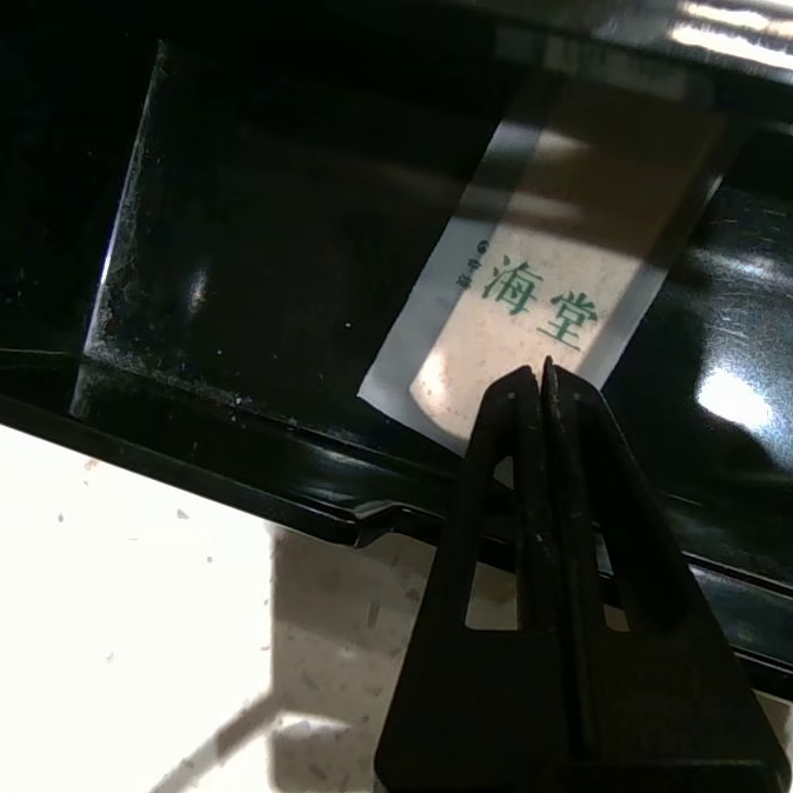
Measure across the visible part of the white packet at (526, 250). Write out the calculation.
Physical span ≈ 3.6 cm
Edge pixels: (456, 213), (642, 313)
Apparent span = sqrt((642 - 456)^2 + (313 - 213)^2) = 211 px
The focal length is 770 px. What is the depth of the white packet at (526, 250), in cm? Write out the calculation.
Distance from the camera = focal length * physical span / apparent span = 770 * 3.6 / 211 = 13.1 cm
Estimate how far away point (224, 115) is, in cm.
14.8
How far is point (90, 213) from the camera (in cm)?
14.9
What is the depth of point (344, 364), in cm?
14.9
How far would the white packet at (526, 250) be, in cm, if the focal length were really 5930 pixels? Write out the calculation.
Distance from the camera = focal length * physical span / apparent span = 5930 * 3.6 / 211 = 101.2 cm
